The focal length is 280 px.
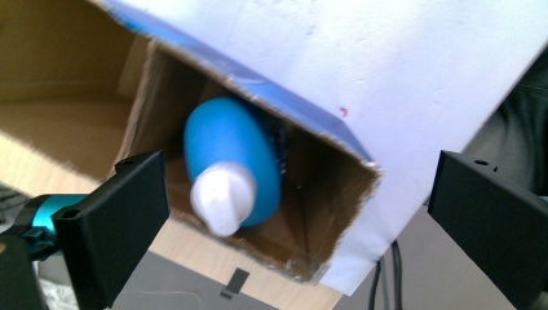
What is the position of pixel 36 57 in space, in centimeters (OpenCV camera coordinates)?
(-18.9, -7.7, 22.2)

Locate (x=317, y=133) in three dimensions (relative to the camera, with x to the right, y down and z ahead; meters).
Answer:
(0.025, -0.012, 0.160)

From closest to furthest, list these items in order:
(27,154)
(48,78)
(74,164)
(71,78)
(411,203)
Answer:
(74,164) < (48,78) < (71,78) < (411,203) < (27,154)

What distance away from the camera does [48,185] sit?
39.8cm

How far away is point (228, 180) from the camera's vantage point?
0.436ft

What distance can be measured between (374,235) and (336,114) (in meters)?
0.165

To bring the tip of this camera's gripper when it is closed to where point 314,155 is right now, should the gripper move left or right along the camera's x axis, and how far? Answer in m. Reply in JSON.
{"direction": "right", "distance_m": 0.039}

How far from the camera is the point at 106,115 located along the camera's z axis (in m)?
0.264

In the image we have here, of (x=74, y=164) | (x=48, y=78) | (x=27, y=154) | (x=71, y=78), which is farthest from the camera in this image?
(x=27, y=154)

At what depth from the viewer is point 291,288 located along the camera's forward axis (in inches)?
16.01

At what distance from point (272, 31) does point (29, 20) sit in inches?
8.00

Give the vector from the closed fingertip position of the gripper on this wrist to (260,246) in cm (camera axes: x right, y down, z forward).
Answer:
(-1.9, 5.7, 8.2)

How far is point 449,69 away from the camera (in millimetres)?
295

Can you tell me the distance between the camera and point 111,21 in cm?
27.8

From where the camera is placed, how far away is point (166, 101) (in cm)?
20.6

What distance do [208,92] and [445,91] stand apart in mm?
260

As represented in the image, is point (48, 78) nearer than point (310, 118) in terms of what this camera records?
No

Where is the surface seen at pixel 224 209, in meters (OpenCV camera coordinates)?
(-0.022, 0.026, 0.130)

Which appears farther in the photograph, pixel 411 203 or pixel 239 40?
pixel 411 203

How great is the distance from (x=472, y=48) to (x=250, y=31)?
233mm

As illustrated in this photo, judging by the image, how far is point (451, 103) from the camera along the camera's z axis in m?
0.305

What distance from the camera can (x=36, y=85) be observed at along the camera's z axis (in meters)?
0.230

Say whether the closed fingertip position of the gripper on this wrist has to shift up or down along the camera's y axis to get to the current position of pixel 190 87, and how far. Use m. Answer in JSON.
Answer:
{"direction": "up", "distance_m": 0.069}

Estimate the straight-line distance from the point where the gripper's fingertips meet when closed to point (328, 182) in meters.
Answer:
0.149

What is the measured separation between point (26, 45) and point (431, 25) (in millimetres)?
361

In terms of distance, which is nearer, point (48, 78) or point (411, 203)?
point (48, 78)

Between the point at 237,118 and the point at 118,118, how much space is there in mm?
164
